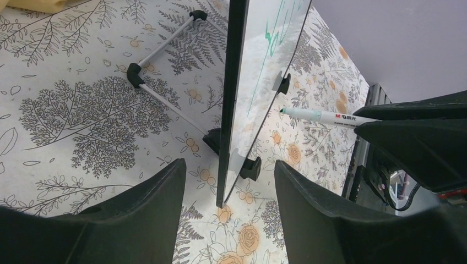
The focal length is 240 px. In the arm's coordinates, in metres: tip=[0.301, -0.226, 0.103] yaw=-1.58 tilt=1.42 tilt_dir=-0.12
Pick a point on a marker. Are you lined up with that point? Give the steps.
Marker: pixel (349, 121)
Where the gripper would land if lowered straight down: (228, 165)
Offset right in the image ~ 0.078 m
Offset up in the image ~ 0.039 m
Image right, in the arm's axes = (cos(yaw), sin(yaw)) = (cos(-1.58), sin(-1.58)) = (-0.009, -1.000)
Image up, in the arm's axes = (-sin(yaw), cos(yaw)) = (1.000, -0.009)
Move = offset right * image right + offset up * image up = 0.078 * (-0.009, -1.000) + 0.039 * (1.000, -0.009) = (0.038, -0.078) m
New position = tip + move = (0.301, -0.226) + (0.038, -0.078) = (0.339, -0.304) m
Length of the move = sqrt(0.038**2 + (-0.078)**2) = 0.087 m
Lined up (within 0.02 m)? 0.087 >= 0.02, so no
